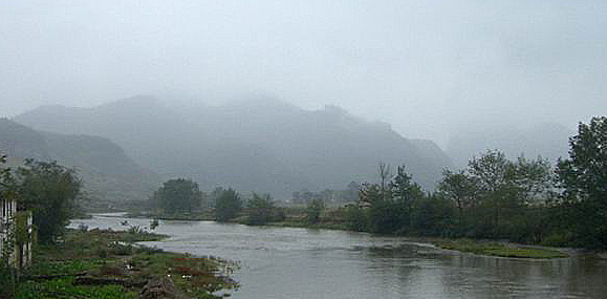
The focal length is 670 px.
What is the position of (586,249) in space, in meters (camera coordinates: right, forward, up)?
(24.34, 57.63, -8.56)

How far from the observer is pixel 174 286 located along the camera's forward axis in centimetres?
2965

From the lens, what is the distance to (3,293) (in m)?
23.1

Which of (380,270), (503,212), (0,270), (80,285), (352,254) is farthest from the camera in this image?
(503,212)

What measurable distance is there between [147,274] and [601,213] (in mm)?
40322

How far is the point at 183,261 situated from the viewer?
4206cm

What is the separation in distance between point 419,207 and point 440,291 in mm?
48219

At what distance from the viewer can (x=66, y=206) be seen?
5265 centimetres

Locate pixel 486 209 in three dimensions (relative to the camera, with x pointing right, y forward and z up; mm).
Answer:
(19950, 72831, -6493)

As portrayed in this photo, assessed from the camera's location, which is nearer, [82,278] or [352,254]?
[82,278]

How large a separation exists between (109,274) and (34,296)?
8.35 metres

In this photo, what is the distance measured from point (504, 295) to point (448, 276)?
762cm

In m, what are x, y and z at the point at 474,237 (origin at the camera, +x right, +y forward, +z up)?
(17.99, 70.54, -9.27)

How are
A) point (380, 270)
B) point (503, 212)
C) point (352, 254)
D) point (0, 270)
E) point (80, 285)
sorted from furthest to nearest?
1. point (503, 212)
2. point (352, 254)
3. point (380, 270)
4. point (80, 285)
5. point (0, 270)

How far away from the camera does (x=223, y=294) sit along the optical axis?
3009 centimetres

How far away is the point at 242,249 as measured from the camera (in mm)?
56422

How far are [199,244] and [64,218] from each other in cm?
1332

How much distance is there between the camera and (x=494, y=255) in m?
53.4

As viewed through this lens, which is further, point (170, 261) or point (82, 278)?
point (170, 261)

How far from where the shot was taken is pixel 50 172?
59.2 metres

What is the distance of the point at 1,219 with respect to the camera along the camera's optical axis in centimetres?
3079

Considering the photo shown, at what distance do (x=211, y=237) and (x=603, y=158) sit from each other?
131 feet

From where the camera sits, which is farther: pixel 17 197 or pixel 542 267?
pixel 542 267
